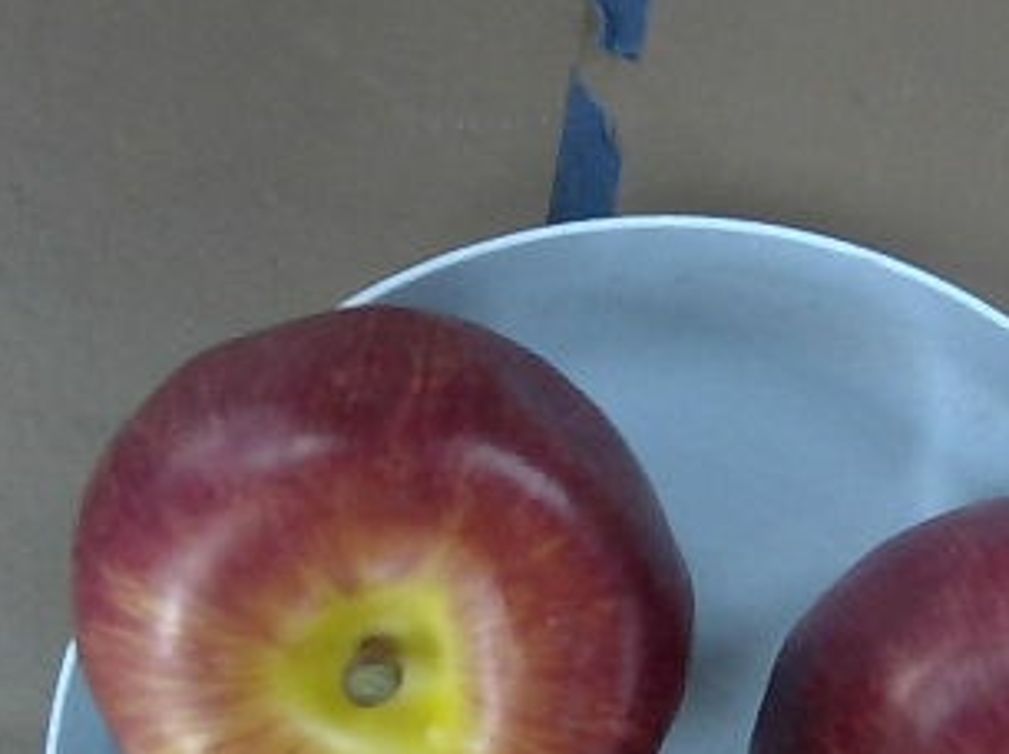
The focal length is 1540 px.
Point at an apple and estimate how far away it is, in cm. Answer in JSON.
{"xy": [388, 600], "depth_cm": 17.2}
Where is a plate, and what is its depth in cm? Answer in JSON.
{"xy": [815, 398], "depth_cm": 23.7}
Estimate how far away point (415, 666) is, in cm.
17.5
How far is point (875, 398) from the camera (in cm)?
23.6
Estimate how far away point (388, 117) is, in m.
0.23
